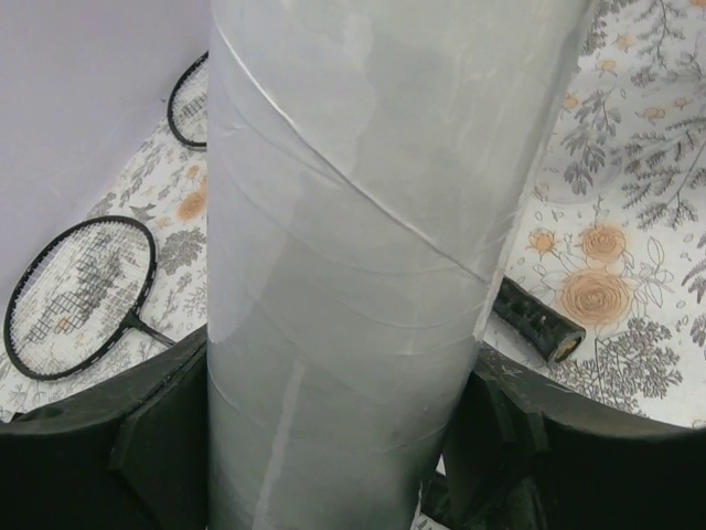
how far away is the tube at (363, 221) from point (220, 94)
3.1 cm.
Work out how far the tube at (363, 221) is from the camera's viewpoint.
7.5 cm.
Find how much deeper point (698, 220) is than point (380, 379) in this image.
21.7 cm.
distance from camera to point (332, 204)?
7.4 cm.
How far from point (698, 220) is point (109, 187)?
63.6 cm.
What's the z-distance of point (643, 55) from the camera?
38.8 cm.
What distance is point (220, 94) from the camera at?
7.6 cm.
